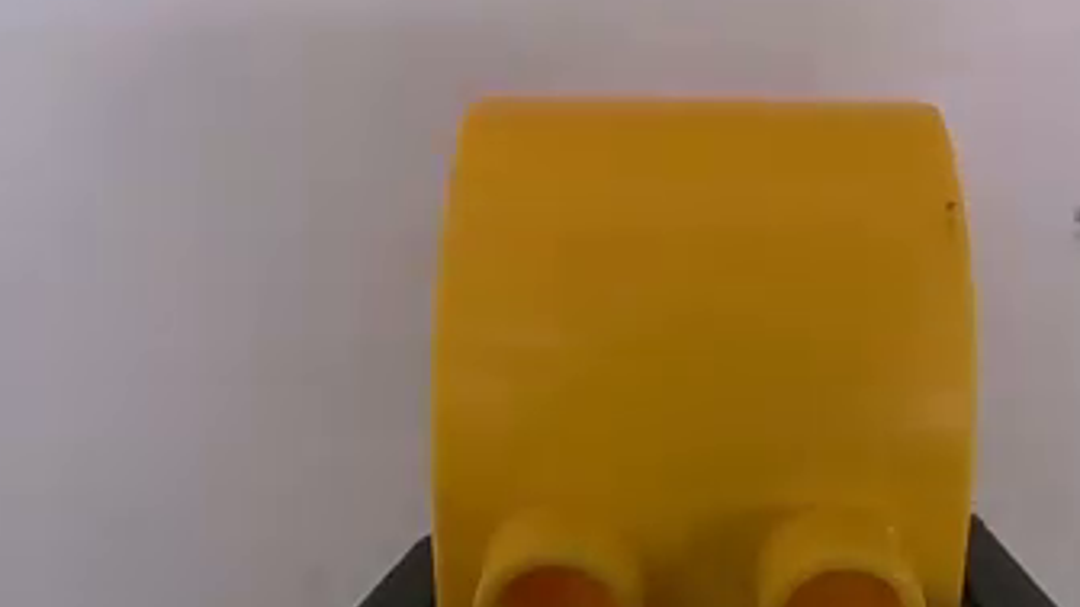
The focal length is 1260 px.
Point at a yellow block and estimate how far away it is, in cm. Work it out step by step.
Location: (708, 329)
Edge pixels: (435, 501), (965, 501)
Size in the image = 965 - 435 = 530 px
True size: about 3.1 cm
Depth = focal length * true size / size in the image = 1260 * 3.1 / 530 = 7.4 cm
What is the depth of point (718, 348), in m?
0.07
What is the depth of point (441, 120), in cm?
11.9
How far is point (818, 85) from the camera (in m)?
0.12
